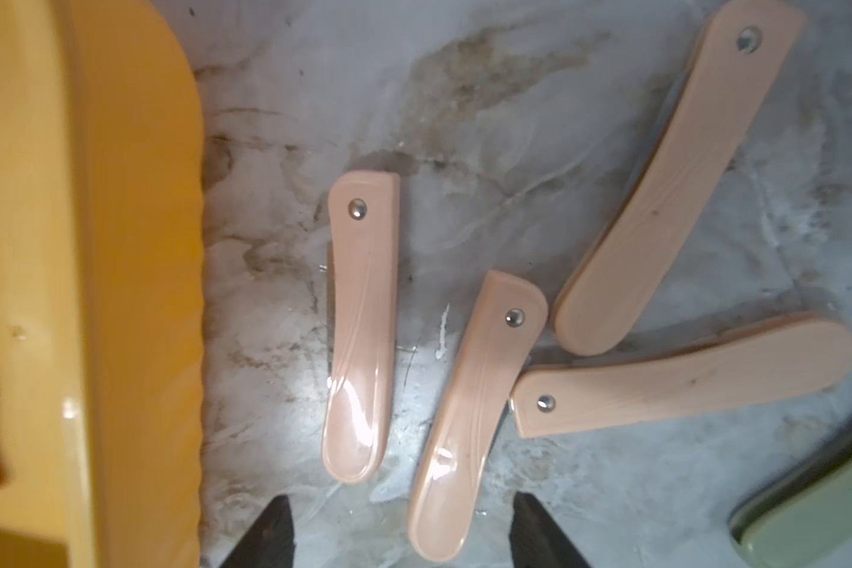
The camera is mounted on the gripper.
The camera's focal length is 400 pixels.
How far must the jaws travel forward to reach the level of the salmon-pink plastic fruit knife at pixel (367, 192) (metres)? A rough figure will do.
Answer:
0.06
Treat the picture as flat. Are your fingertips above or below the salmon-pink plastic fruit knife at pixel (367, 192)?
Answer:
Below.
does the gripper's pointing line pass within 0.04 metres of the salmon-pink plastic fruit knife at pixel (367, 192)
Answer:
No.
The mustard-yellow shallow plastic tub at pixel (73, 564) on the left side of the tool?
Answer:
Yes.
